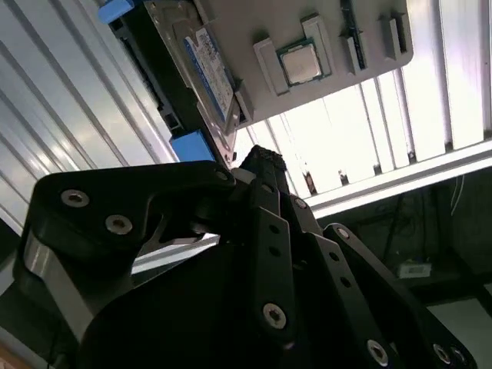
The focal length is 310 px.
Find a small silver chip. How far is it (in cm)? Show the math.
Pixel: (301, 65)
Endpoints: (295, 47), (307, 81)
Apparent span = sqrt((307 - 295)**2 + (81 - 47)**2) = 36 px
Physical span ~ 3.3 cm
Distance = focal length * physical span / apparent span = 310 * 3.3 / 36 = 28.4 cm
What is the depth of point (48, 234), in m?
0.068
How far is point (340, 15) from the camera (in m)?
0.272
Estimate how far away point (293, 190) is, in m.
0.383
